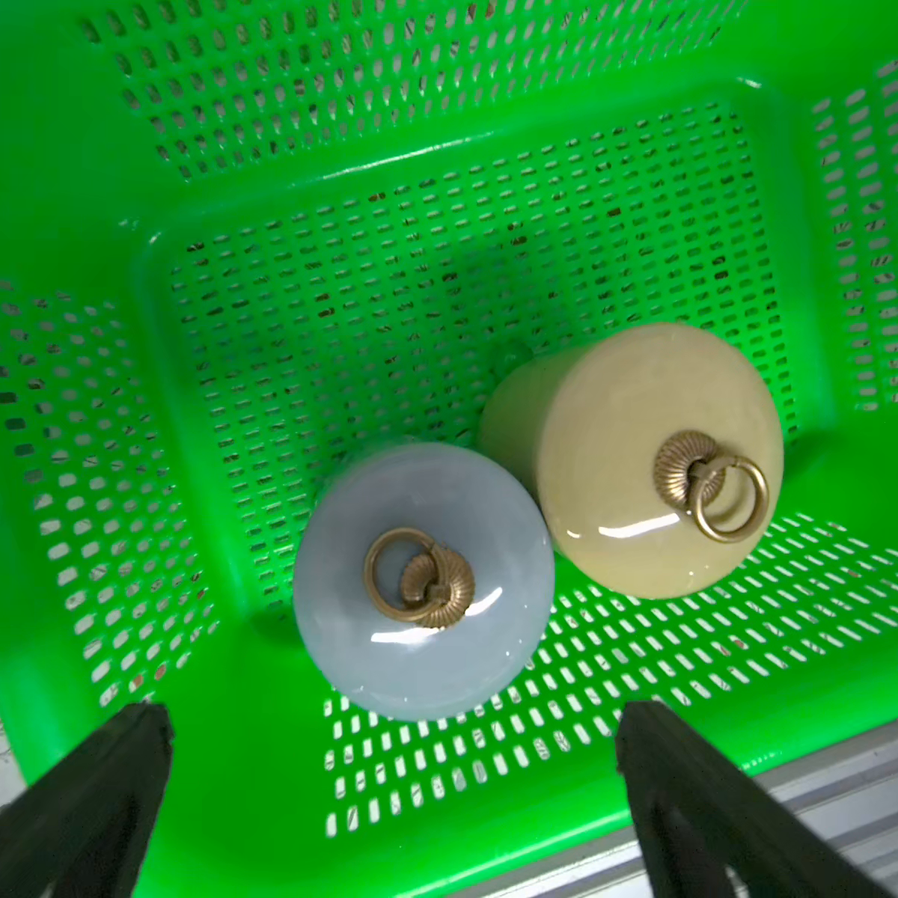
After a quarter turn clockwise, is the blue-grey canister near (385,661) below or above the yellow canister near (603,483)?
Above.
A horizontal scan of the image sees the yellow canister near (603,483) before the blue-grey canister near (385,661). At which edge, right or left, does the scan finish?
Left.
